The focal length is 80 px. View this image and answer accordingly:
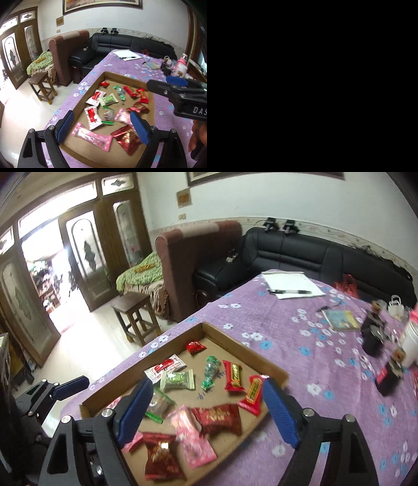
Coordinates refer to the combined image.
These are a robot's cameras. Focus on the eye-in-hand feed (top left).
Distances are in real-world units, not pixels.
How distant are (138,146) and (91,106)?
6.80 inches

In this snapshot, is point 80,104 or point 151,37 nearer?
point 80,104

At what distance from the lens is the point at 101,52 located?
1.392 metres

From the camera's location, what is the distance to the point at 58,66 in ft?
3.630

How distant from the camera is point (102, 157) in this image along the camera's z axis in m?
0.131

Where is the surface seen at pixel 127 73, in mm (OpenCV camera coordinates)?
(121, -74, 369)

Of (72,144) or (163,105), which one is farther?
(163,105)

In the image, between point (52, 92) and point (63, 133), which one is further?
point (52, 92)

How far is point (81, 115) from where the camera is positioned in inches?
8.47

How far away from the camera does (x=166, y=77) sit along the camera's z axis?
1.207 feet

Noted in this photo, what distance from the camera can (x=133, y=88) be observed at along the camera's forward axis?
30.1 cm

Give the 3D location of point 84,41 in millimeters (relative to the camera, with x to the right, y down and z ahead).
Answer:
(-368, -967, 1392)

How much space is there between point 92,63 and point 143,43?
3.245ft

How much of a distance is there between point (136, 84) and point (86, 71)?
1.021 meters

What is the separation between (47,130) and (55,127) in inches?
0.42

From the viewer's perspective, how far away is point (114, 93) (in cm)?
27.7

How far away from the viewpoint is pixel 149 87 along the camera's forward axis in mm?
104
